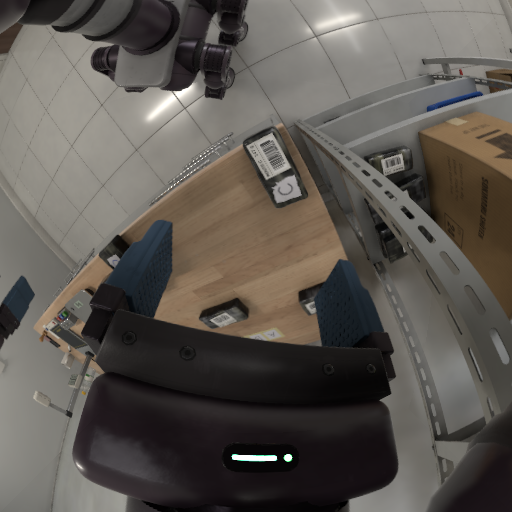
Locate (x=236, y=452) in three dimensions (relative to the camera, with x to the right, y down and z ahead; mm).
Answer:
(-5, 46, 38)

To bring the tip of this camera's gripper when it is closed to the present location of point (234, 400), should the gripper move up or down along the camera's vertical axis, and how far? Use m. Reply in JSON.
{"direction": "down", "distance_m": 0.034}

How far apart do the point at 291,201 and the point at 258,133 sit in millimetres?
120

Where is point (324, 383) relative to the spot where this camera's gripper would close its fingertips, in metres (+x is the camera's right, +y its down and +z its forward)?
(0.023, 0.033, -0.073)

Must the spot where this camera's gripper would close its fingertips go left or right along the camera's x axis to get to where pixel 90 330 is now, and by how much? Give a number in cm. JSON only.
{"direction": "left", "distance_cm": 5.2}

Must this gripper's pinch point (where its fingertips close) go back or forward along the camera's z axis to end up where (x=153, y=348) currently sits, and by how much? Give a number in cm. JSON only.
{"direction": "back", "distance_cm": 7.6}

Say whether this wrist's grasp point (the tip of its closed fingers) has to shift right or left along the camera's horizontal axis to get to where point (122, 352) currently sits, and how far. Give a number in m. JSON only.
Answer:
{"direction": "left", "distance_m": 0.034}

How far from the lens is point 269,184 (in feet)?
1.092

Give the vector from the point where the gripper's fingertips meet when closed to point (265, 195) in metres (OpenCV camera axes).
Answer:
(0.019, -0.111, 0.253)

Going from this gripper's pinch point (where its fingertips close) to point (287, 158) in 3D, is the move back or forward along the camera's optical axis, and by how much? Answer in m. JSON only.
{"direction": "forward", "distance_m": 0.175}

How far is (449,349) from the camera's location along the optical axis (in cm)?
42.1

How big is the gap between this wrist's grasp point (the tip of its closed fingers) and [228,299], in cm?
45.3

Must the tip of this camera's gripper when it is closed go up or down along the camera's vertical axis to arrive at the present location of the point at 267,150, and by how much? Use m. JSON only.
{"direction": "up", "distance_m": 0.156}

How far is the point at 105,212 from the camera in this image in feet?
4.669

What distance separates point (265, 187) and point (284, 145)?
73 mm

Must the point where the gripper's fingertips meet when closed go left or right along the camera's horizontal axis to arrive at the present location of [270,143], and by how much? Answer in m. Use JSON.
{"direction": "right", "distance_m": 0.023}

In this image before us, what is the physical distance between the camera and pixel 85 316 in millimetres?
638

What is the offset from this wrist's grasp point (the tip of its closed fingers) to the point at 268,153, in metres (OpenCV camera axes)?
(0.020, -0.153, 0.170)

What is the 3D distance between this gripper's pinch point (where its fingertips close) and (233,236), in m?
0.317

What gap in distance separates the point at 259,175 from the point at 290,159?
53 millimetres
